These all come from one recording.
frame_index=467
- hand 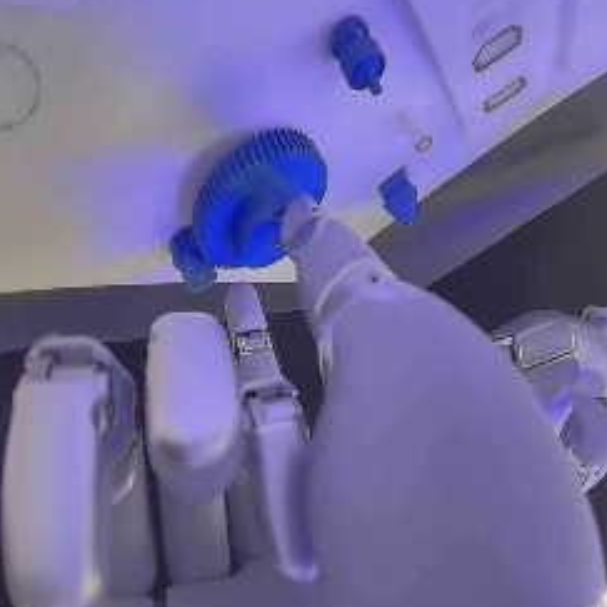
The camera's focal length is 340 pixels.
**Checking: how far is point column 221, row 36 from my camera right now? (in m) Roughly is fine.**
0.08

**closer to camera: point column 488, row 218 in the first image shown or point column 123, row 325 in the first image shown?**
point column 123, row 325 in the first image shown

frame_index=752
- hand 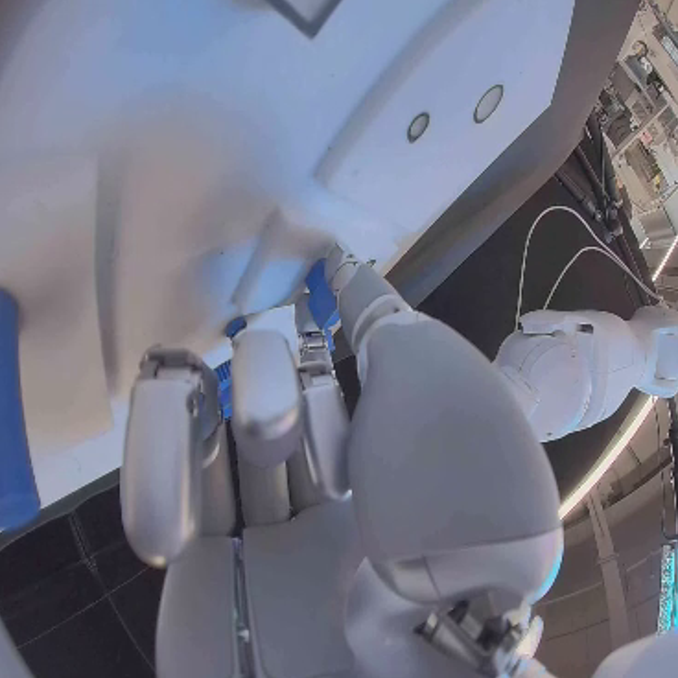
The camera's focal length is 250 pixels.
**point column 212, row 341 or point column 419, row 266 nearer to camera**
point column 212, row 341

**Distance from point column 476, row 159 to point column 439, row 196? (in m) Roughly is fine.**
0.04

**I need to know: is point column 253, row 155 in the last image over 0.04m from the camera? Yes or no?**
yes

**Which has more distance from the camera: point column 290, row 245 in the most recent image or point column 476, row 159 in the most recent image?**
point column 476, row 159 in the most recent image

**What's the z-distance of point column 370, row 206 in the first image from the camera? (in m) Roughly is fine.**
0.22

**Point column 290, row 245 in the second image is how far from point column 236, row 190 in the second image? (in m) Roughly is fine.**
0.04

